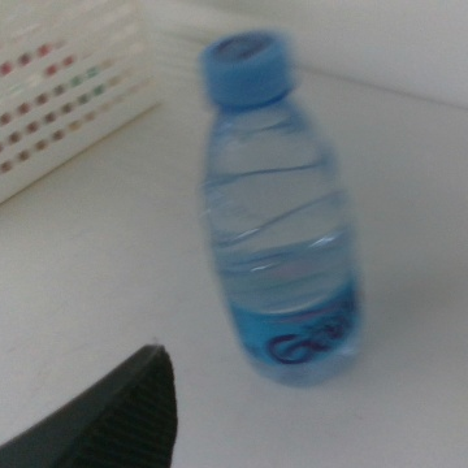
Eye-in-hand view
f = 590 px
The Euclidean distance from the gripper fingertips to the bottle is 4.3 inches.
